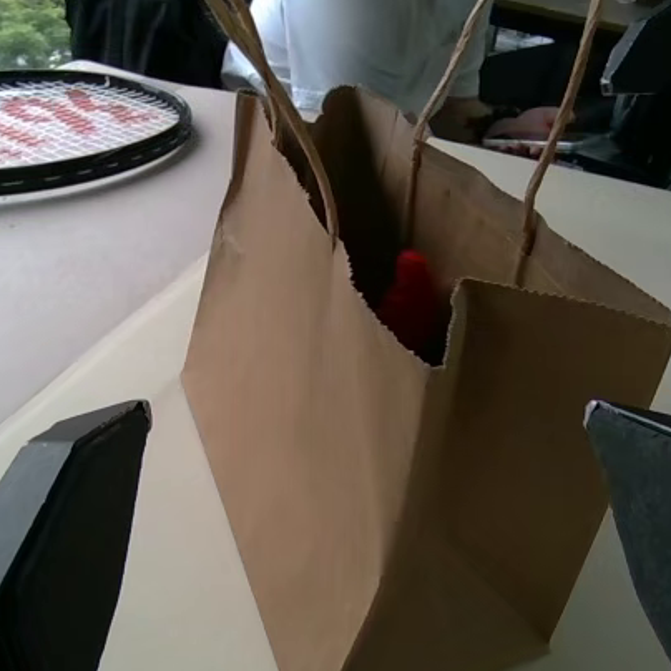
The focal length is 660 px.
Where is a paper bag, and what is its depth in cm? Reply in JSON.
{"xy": [414, 505], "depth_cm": 16.0}
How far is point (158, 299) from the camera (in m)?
0.413
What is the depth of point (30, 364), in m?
0.352
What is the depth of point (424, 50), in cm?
91.9
